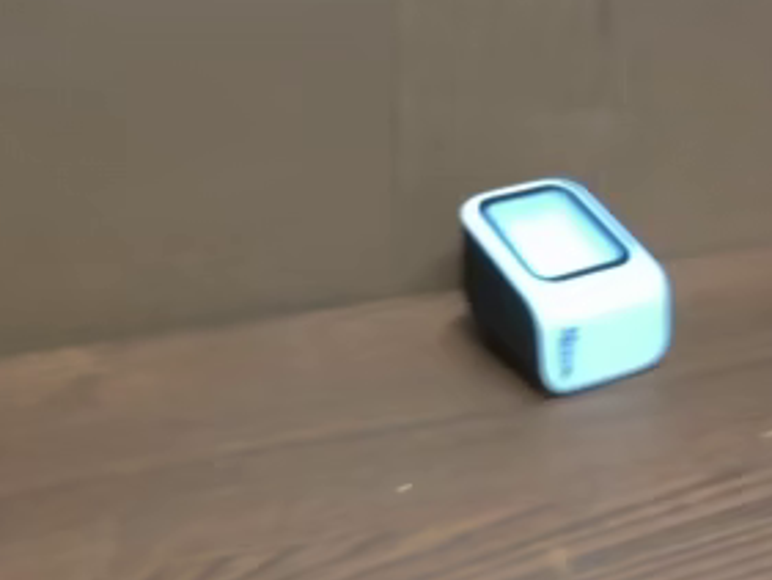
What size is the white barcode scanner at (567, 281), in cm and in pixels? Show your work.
Actual size ≈ 11.4 cm
Opposite edges: (472, 306), (655, 260)
Apparent size = √((655 − 472)² + (306 − 260)²) = 189 px
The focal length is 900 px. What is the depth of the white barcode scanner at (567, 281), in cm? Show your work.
Depth = focal length × actual size / apparent size = 900 × 11.4 / 189 = 54.3 cm
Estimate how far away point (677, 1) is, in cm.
60.0
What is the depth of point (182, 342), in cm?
63.8
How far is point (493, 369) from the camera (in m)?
0.566
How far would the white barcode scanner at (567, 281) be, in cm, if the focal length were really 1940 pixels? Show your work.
Depth = focal length × actual size / apparent size = 1940 × 11.4 / 189 = 117.0 cm
